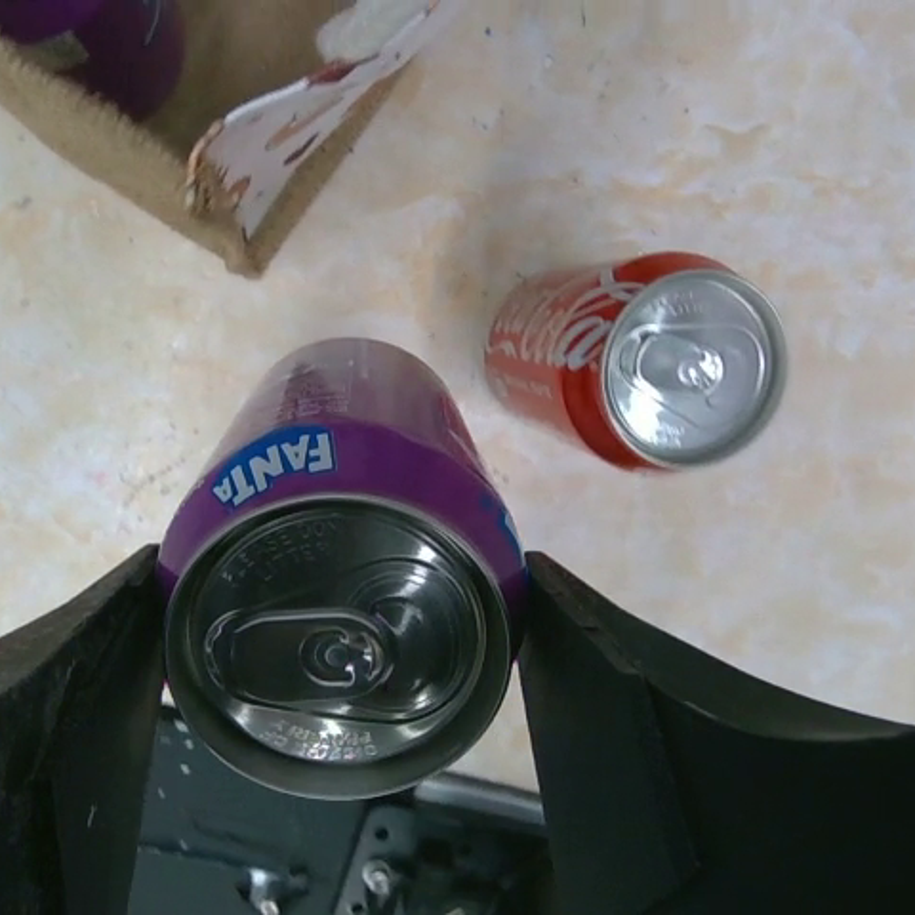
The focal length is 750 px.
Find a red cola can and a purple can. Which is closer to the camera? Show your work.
Red cola can: at (649, 357), depth ≈ 20.0 cm
Purple can: at (344, 572), depth ≈ 11.4 cm
Compare the depths: 11.4 < 20.0
Closer to the camera: purple can
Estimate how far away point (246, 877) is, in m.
0.341
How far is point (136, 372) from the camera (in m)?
0.300
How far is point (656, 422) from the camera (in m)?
0.205
